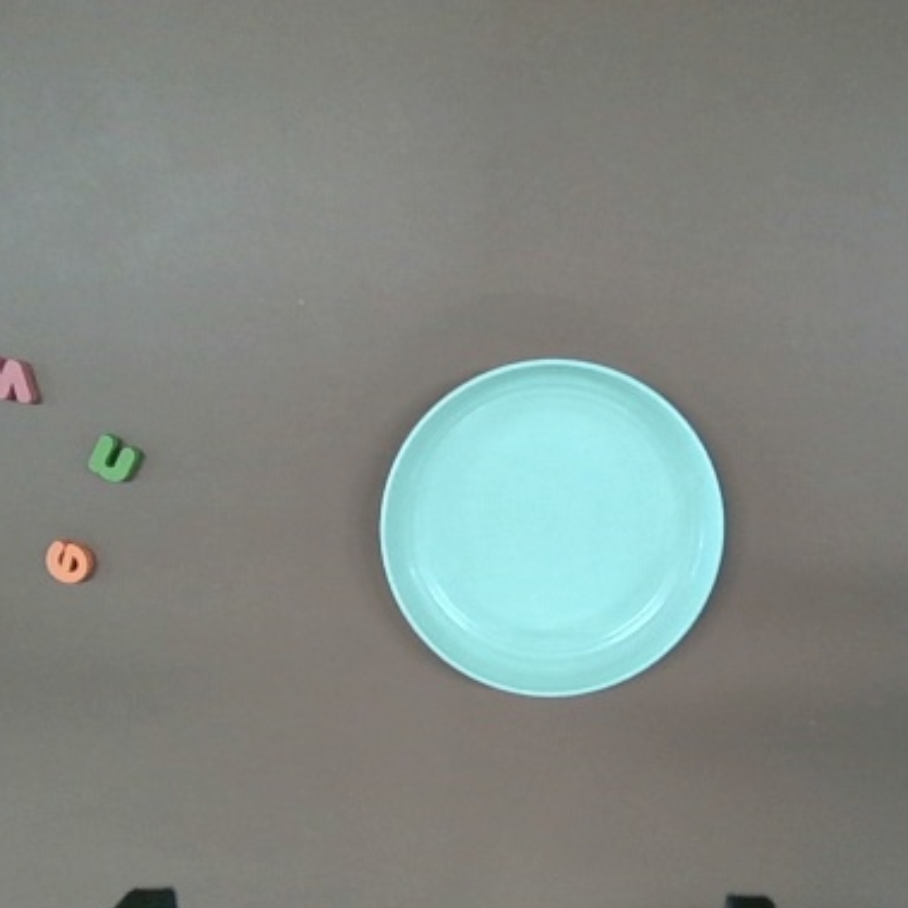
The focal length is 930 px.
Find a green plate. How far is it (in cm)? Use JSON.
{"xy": [549, 530], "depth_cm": 55.7}
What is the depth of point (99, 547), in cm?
56.9
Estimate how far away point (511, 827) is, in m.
0.610
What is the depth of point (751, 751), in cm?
59.3
